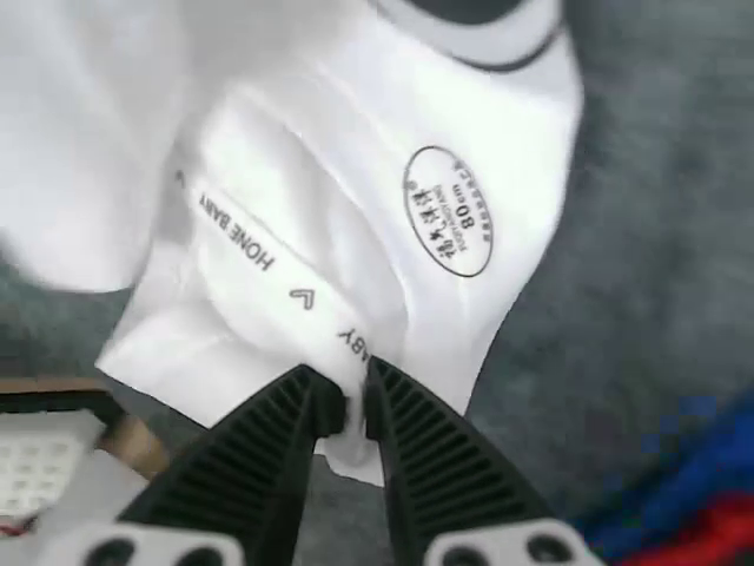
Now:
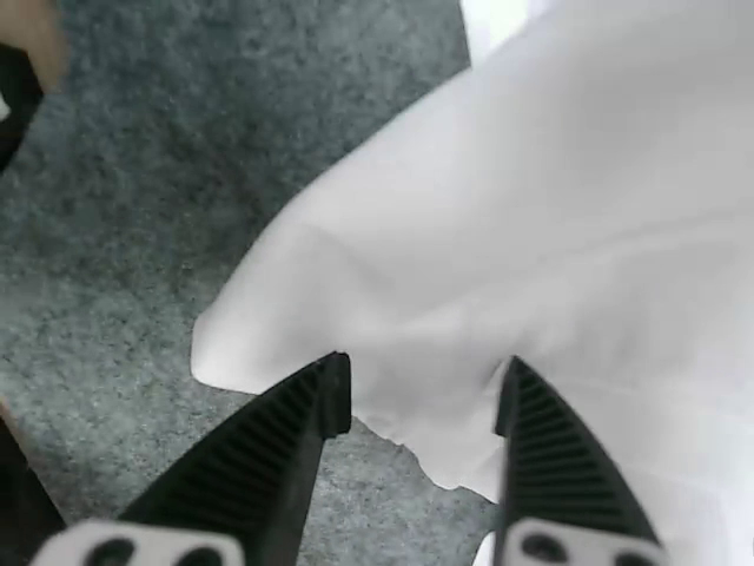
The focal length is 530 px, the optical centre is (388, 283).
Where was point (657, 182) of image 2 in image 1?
out of view
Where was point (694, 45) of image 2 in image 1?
out of view
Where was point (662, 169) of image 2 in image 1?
out of view
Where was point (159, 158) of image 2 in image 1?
out of view
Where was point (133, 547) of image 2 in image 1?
on the gripper
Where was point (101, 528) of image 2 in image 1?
on the gripper
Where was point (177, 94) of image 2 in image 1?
out of view
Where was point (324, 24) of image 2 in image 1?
out of view
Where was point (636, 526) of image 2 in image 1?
on the gripper
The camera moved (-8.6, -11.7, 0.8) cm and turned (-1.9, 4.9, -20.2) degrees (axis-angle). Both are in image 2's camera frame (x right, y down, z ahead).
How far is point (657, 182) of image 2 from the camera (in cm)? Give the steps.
Same point in image 1: out of view, so can't triangulate
Estimated depth ≈ 11.2 cm
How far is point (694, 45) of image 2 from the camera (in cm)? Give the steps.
Same point in image 1: out of view, so can't triangulate
Estimated depth ≈ 10.5 cm
